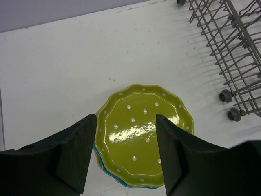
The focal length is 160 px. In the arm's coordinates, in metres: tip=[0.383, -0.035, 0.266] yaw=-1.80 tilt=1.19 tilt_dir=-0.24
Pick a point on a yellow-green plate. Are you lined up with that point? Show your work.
Yellow-green plate: pixel (141, 135)
Going straight down, the gripper lands at: (127, 134)
Error right in the picture ~ 0.026 m
Error up in the picture ~ -0.001 m
Picture right, in the arm's axes = (cos(yaw), sin(yaw)) = (cos(-1.80), sin(-1.80)) = (-0.227, -0.974)
Picture up, in the arm's axes = (-sin(yaw), cos(yaw)) = (0.974, -0.227)
Move = error right * picture right + error up * picture up = 0.026 * (-0.227, -0.974) + (-0.001) * (0.974, -0.227) = (-0.007, -0.025) m
Goal = tip + move = (0.383, -0.035) + (-0.007, -0.025) = (0.376, -0.060) m
Distance to move = sqrt((-0.007)**2 + (-0.025)**2) = 0.026 m
Lined up (within 0.02 m)? 0.026 >= 0.02, so no
